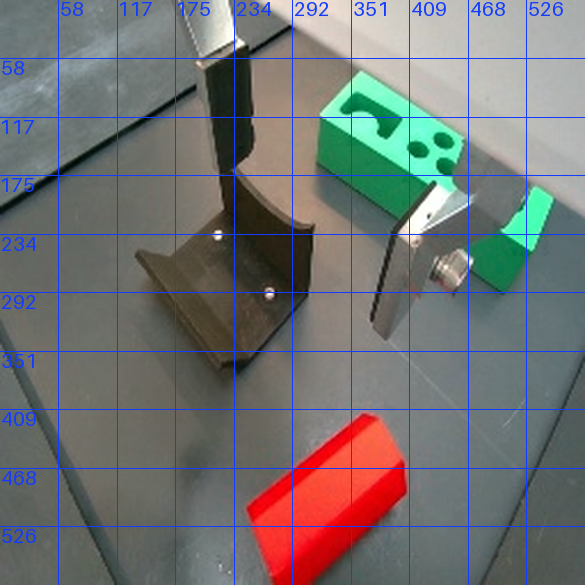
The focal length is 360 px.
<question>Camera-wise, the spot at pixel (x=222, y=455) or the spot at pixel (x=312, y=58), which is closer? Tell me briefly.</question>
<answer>The spot at pixel (x=222, y=455), by the look of it.</answer>
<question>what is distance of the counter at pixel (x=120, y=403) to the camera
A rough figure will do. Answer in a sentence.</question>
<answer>The camera is 12 inches from the counter at pixel (x=120, y=403).</answer>
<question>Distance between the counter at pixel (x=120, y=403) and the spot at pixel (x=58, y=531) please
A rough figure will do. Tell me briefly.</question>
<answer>About 3 inches apart.</answer>
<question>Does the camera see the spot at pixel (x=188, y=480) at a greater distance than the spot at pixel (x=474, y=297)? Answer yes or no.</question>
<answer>no</answer>
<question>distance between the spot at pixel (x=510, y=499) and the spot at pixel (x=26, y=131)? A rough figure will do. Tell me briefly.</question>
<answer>Around 21 inches.</answer>
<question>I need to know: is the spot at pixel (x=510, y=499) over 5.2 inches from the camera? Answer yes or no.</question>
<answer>yes</answer>
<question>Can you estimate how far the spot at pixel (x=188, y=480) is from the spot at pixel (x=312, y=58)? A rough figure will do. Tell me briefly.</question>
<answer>Around 18 inches, point to point.</answer>
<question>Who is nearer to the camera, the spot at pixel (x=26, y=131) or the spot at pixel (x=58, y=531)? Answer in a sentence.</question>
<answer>The closer one is the spot at pixel (x=58, y=531).</answer>
